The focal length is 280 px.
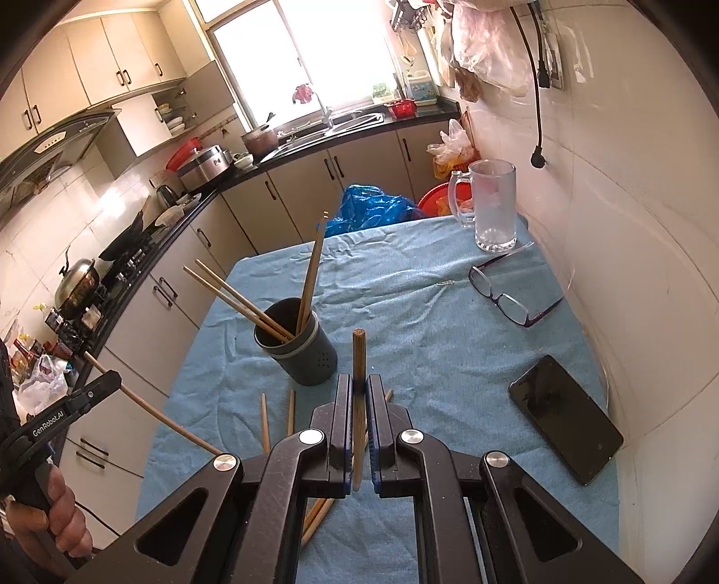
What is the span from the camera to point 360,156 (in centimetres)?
126.3

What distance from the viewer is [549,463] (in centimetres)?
20.6

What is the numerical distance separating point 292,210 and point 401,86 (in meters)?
1.071

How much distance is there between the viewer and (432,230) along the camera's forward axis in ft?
1.741

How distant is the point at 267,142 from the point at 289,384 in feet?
5.683

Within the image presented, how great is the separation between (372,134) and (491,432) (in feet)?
4.465

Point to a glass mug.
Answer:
(492, 209)

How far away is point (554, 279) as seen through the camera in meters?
0.356

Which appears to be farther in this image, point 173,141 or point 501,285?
point 173,141

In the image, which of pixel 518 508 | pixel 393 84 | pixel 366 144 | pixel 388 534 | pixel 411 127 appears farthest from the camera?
pixel 393 84

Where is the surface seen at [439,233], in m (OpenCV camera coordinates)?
(0.169, -0.152, 0.518)

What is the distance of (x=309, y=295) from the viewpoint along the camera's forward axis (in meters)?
0.304

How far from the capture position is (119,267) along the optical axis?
951 mm

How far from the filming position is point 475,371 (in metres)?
0.315

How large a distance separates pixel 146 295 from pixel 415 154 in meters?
1.430

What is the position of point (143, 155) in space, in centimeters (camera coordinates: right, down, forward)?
(-128.1, -94.1, 110.4)

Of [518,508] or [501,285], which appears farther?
[501,285]

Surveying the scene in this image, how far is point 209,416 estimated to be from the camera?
38.5cm

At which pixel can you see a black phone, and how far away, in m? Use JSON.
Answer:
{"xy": [565, 417], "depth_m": 0.225}
